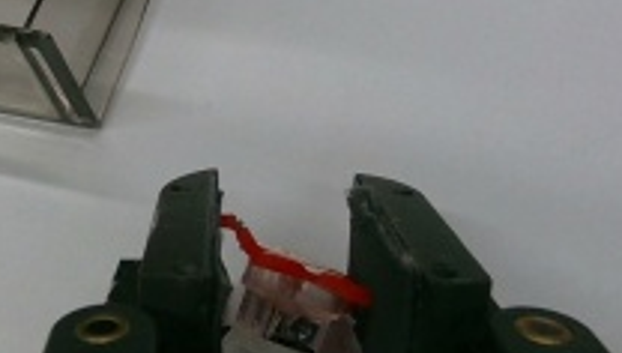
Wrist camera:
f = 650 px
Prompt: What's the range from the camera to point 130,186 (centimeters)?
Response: 12.7

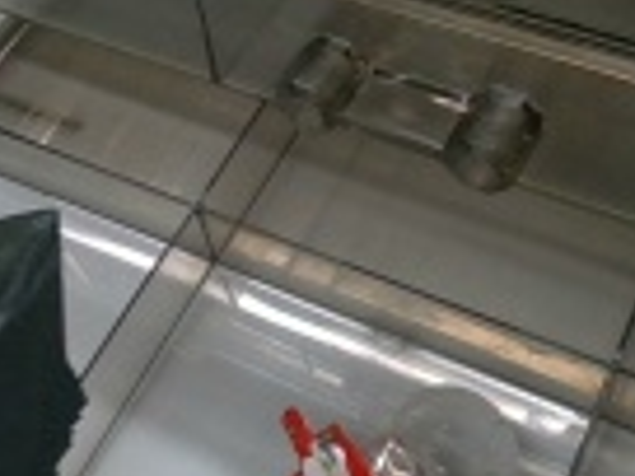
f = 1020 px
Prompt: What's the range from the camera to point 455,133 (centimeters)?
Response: 13.0

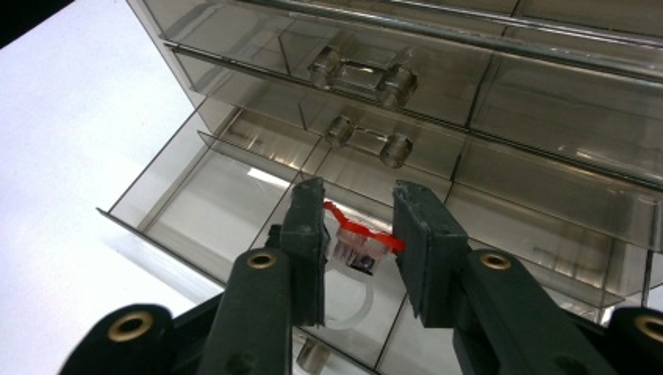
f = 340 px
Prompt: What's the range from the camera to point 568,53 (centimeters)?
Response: 7.7

